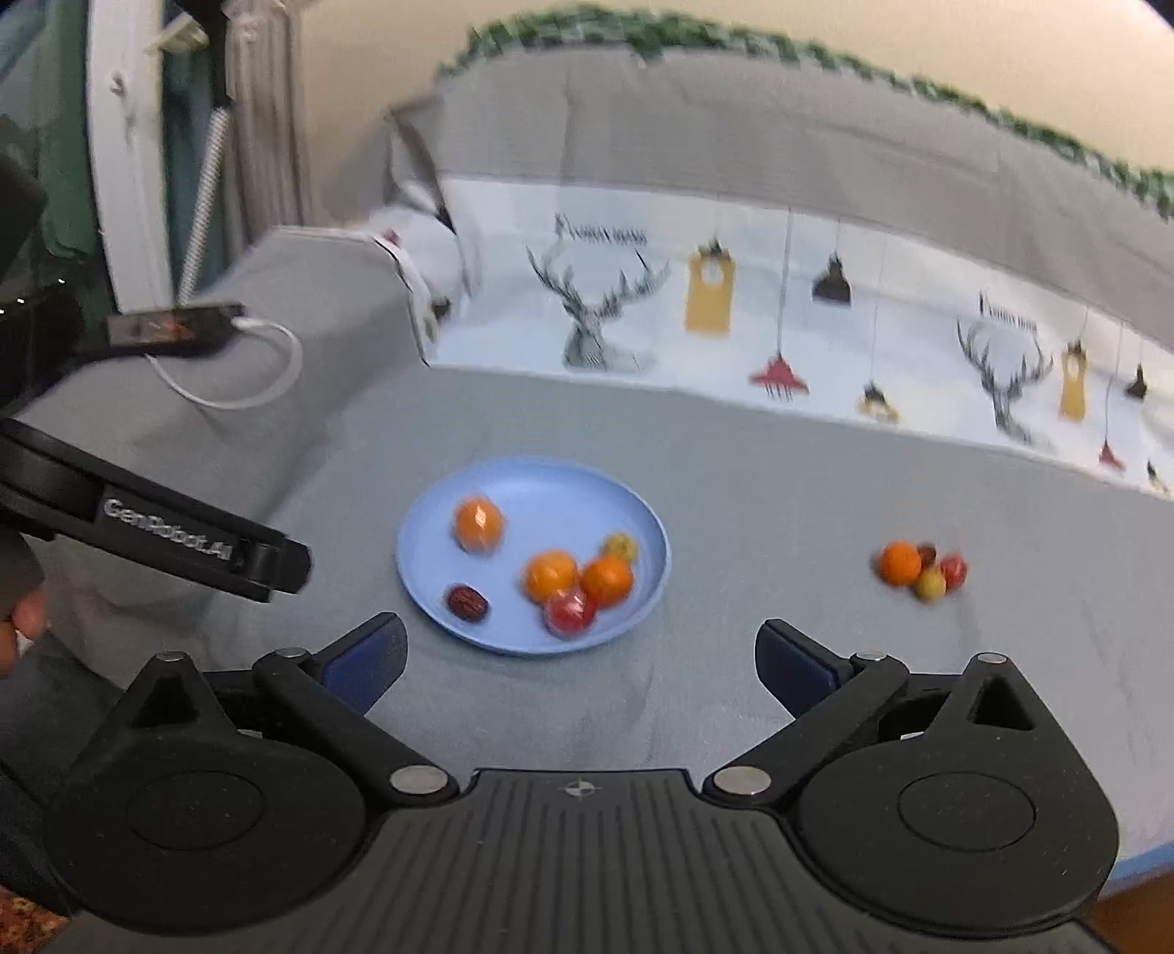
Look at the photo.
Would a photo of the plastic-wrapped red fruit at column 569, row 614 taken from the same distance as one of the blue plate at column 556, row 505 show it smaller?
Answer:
yes
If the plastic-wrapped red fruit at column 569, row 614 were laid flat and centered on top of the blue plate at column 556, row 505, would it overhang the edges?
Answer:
no
